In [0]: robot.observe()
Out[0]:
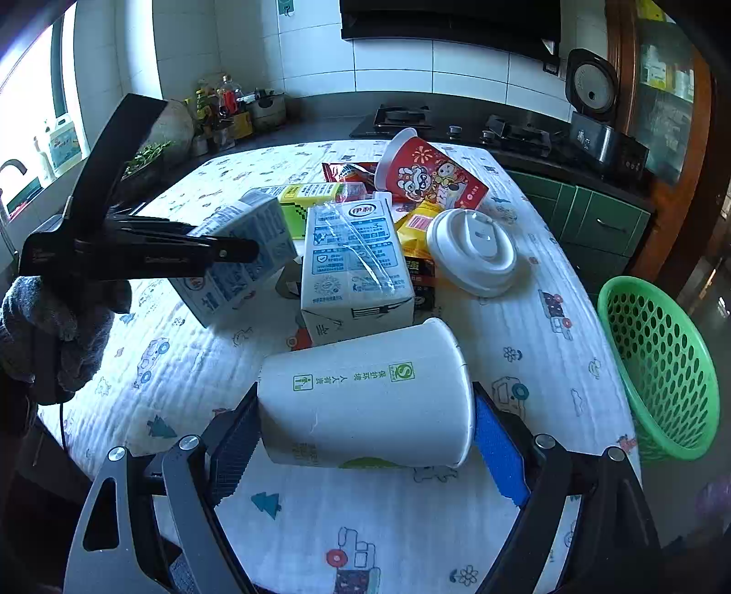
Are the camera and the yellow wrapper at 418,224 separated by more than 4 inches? Yep.
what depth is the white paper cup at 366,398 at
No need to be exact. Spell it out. Four inches.
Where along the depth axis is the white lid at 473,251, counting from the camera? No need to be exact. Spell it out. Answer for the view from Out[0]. Nine inches.
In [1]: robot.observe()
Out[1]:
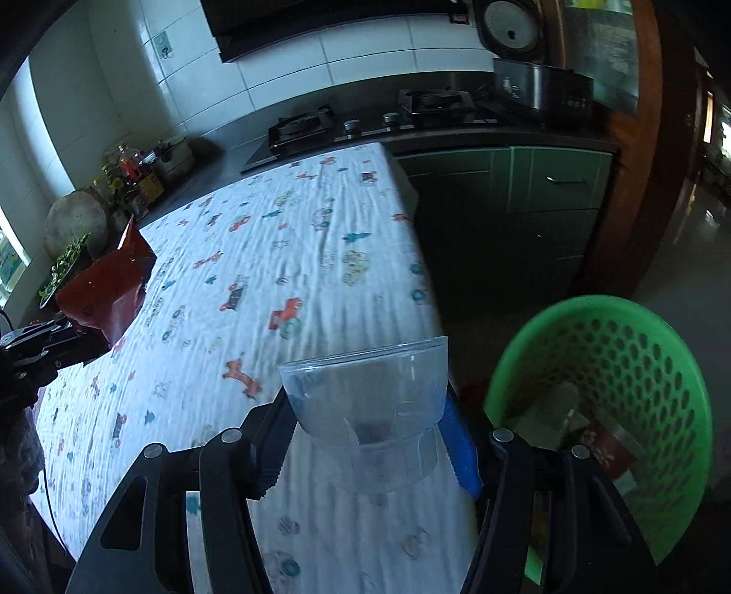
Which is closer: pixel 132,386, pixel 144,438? Pixel 144,438.
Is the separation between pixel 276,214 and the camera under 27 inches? Yep.
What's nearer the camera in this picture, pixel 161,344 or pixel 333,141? Pixel 161,344.
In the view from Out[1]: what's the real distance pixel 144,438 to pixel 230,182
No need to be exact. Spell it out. Twenty-five inches.
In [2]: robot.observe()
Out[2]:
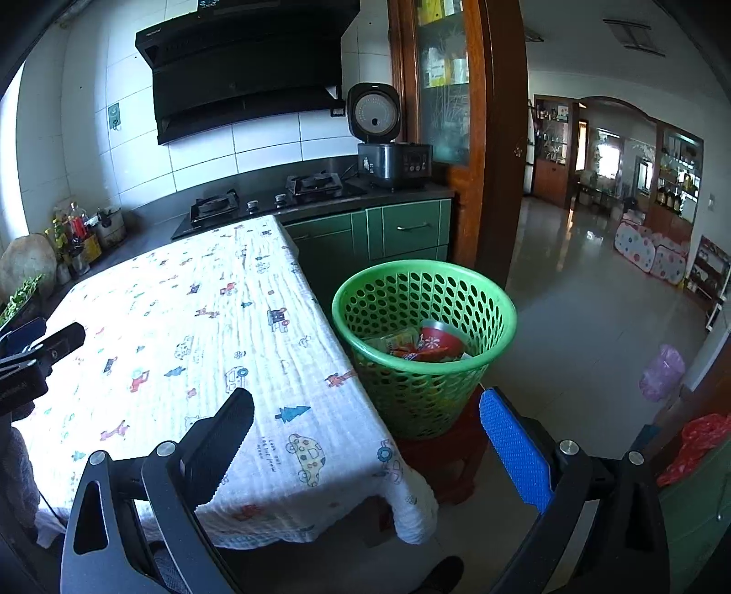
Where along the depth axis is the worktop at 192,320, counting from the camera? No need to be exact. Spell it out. Fourteen inches.
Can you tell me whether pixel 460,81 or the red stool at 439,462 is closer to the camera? The red stool at 439,462.
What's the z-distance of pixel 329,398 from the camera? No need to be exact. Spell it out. Ten inches.
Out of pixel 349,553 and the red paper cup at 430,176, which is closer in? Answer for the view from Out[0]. Pixel 349,553.
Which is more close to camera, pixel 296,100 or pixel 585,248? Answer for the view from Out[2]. Pixel 296,100.
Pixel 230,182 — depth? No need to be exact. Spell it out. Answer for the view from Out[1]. Twenty-four inches.
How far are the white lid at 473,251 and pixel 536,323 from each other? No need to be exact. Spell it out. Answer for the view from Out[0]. Three inches.
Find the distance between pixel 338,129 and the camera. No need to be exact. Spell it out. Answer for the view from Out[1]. Twenty-eight inches.
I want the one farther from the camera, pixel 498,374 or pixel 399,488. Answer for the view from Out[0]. Pixel 498,374.
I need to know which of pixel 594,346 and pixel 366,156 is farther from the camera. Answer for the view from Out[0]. Pixel 366,156.
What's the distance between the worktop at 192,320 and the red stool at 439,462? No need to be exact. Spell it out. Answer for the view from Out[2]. Twenty-one inches.
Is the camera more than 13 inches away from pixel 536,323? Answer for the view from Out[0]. Nope.
